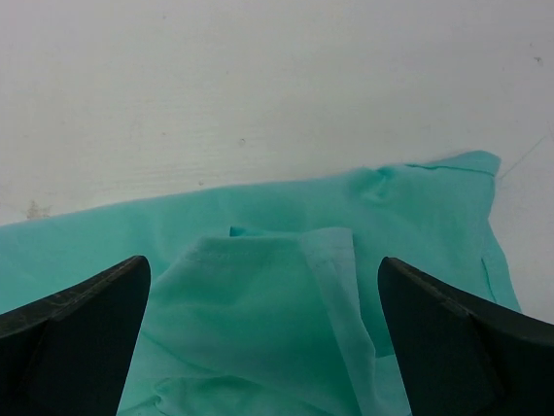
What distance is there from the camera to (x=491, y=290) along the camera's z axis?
226 mm

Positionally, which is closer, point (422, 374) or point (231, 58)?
point (422, 374)

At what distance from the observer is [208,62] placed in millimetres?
269

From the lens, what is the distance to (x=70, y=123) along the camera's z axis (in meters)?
0.256

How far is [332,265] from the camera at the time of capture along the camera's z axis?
0.210 meters

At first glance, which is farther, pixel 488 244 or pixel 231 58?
pixel 231 58

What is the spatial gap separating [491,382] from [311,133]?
0.199 m

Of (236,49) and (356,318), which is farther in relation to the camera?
(236,49)

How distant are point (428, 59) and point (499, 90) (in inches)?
2.04

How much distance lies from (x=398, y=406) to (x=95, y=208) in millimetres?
210

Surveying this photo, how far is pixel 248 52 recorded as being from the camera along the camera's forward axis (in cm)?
27.1

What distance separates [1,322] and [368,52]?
264mm

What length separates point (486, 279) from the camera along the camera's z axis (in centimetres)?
22.8

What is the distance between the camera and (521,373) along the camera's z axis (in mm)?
65

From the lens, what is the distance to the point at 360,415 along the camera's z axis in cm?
19.7

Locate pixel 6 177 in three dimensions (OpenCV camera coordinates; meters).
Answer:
(-0.180, -0.020, 0.245)

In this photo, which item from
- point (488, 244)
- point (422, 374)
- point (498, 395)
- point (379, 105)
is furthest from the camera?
point (379, 105)

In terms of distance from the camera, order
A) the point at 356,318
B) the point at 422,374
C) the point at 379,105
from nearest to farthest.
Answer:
the point at 422,374 → the point at 356,318 → the point at 379,105

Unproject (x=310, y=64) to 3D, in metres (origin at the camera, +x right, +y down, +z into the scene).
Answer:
(0.023, -0.100, 0.268)

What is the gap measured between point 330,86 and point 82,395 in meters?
0.230

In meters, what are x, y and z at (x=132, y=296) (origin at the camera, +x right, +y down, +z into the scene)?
(-0.050, 0.031, 0.131)

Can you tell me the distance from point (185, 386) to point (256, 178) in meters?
0.128

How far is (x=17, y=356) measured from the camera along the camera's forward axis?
0.231 ft
